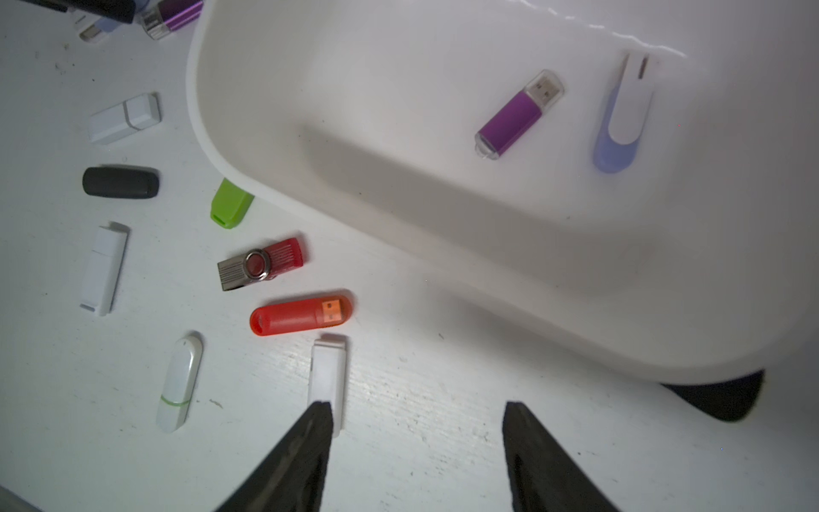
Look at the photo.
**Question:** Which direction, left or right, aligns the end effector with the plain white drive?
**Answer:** left

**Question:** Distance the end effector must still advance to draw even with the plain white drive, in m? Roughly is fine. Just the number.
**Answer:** 0.06

